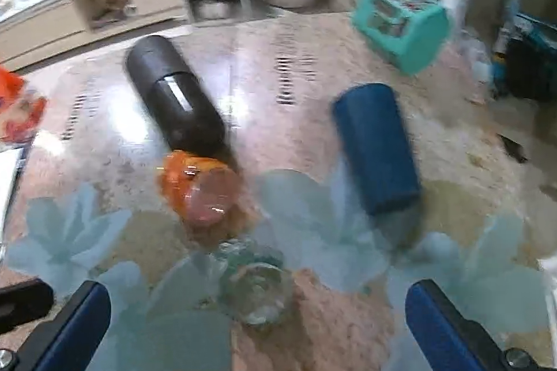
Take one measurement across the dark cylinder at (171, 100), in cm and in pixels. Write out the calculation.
Physical span: about 6.6 cm
Opposite edges: (150, 114), (200, 83)
Span in the image = sqrt((200 - 150)^2 + (114 - 83)^2) = 59 px
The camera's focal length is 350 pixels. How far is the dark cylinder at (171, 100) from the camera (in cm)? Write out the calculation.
Distance = focal length * physical span / span in the image = 350 * 6.6 / 59 = 39.2 cm
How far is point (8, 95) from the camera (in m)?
0.786
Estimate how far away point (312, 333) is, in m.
0.300
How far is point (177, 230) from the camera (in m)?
0.370
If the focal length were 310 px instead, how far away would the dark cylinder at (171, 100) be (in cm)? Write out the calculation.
Distance = focal length * physical span / span in the image = 310 * 6.6 / 59 = 34.7 cm
